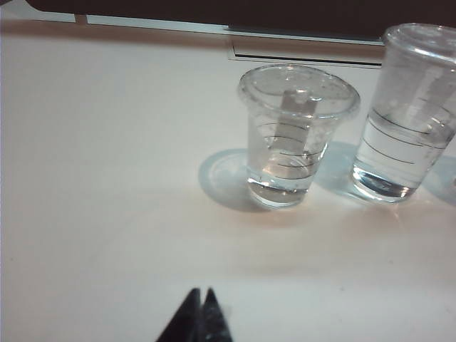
> How far forward along the gripper's pointing direction does the shortest cup sit relative to the gripper's fingertips? Answer in m. Answer in JSON.
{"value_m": 0.164}
> What lateral offset separates the shortest cup from the gripper's fingertips? Answer in m. Answer in JSON. Use signs: + is left.
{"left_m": -0.052}
